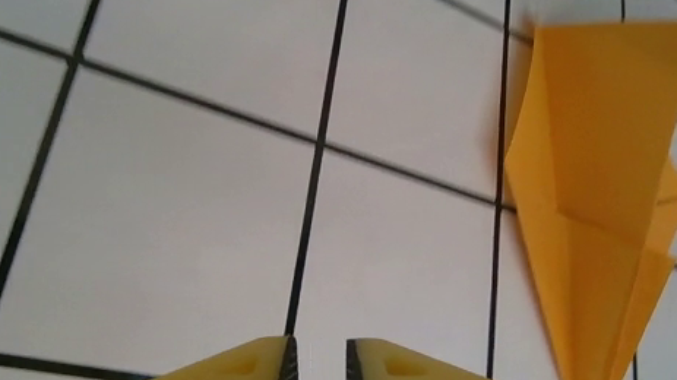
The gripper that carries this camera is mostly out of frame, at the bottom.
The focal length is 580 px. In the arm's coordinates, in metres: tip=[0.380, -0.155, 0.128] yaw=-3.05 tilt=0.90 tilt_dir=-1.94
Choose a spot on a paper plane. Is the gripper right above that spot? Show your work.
Paper plane: pixel (603, 195)
Spot straight below the gripper: (149, 351)
Error right in the image: about 0.205 m
Error up in the image: about 0.072 m
Image right, in the arm's axes = (cos(yaw), sin(yaw)) = (cos(-3.05), sin(-3.05)) = (-0.996, -0.091)
Image up, in the arm's axes = (-sin(yaw), cos(yaw)) = (0.091, -0.996)
Move = error right * image right + error up * image up = 0.205 * (-0.996, -0.091) + 0.072 * (0.091, -0.996) = (-0.198, -0.090) m
New position = tip + move = (0.380, -0.155) + (-0.198, -0.090) = (0.182, -0.245) m
Distance to move = sqrt((-0.198)^2 + (-0.090)^2) = 0.217 m
Lined up (within 0.02 m)? 0.217 >= 0.02, so no
